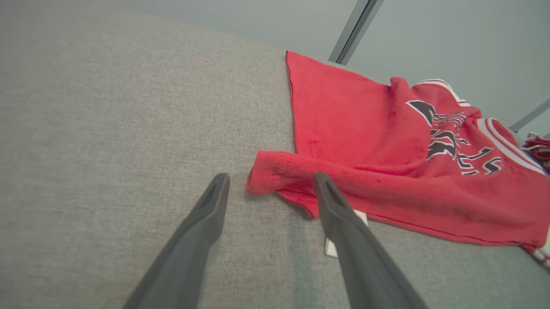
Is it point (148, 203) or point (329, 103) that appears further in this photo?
point (329, 103)

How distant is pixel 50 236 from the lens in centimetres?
8.9

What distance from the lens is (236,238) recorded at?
11.2 cm

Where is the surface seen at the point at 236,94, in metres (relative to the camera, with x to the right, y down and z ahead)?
(-0.033, -0.049, 0.190)

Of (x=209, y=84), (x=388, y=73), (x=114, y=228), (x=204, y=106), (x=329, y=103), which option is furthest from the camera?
(x=388, y=73)

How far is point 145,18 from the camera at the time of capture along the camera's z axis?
25.8cm

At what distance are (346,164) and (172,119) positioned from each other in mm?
129

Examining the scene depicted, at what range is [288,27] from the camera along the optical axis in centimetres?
55.6

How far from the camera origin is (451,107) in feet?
1.049

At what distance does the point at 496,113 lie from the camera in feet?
2.856

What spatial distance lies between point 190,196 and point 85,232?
1.88 inches

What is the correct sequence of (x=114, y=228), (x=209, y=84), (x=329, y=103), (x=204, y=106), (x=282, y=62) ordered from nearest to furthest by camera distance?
(x=114, y=228) → (x=204, y=106) → (x=209, y=84) → (x=329, y=103) → (x=282, y=62)

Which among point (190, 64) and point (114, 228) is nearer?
point (114, 228)

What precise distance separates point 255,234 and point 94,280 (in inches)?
2.83

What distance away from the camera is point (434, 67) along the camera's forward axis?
0.702 m

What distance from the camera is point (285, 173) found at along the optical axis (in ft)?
0.380

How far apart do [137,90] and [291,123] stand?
121 millimetres

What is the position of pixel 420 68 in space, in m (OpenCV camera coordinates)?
(0.489, -0.276, 0.705)

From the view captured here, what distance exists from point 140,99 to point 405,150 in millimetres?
211

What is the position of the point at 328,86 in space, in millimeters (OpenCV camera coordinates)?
(64, -75, 251)

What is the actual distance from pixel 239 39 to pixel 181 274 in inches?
11.78

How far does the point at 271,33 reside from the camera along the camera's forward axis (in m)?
0.562
